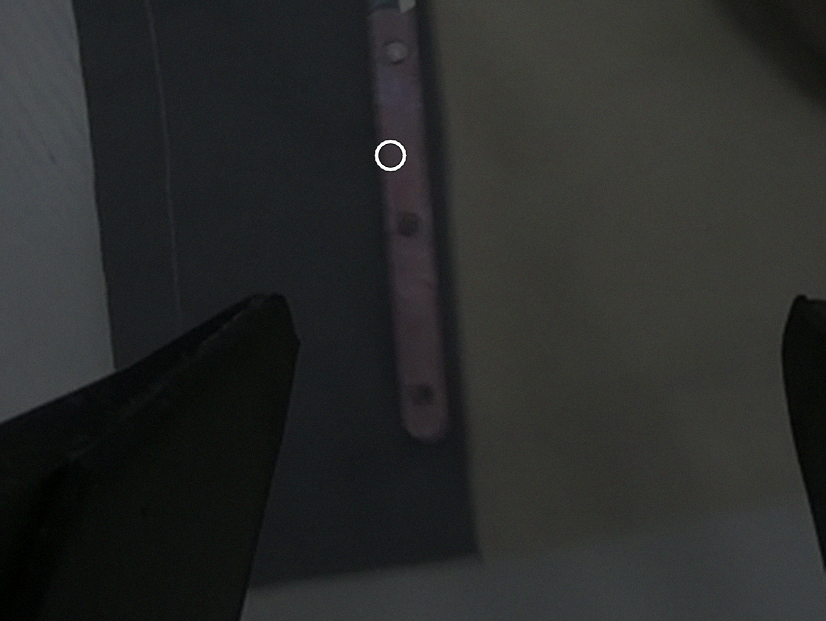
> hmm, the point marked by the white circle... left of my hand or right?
left
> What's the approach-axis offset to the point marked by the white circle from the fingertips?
roughly 112 mm
